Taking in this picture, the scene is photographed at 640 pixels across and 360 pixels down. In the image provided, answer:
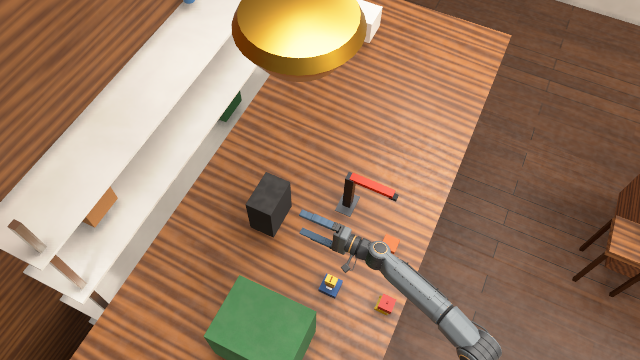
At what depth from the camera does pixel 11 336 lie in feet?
7.203

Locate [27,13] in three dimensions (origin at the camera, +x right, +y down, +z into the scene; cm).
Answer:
(-93.7, -53.3, 165.3)

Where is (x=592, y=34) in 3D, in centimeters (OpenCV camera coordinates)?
(233.7, -124.8, 442.6)

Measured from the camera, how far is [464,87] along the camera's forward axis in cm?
285.8

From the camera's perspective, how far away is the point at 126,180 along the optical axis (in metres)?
2.335

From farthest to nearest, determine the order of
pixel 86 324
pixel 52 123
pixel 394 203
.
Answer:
pixel 86 324, pixel 394 203, pixel 52 123

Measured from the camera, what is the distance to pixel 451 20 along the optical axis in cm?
313.1

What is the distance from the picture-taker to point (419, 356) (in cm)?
302.4

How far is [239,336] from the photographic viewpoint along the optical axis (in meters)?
1.865

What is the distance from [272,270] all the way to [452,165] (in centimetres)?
104.1

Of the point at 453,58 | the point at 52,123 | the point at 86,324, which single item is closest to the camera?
the point at 52,123

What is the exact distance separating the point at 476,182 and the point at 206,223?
2.059 meters

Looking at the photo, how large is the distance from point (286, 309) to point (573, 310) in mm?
2133

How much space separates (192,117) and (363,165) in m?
0.875

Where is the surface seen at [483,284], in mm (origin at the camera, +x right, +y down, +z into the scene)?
(1032, 660, 3258)

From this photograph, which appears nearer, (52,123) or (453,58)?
(52,123)

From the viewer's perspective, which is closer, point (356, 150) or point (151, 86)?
point (151, 86)

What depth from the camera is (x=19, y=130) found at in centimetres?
180.6

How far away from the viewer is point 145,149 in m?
2.423

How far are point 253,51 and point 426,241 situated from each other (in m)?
1.409

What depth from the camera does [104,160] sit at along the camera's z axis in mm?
1951

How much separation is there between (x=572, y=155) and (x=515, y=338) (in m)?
1.485

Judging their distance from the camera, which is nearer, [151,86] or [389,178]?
[151,86]
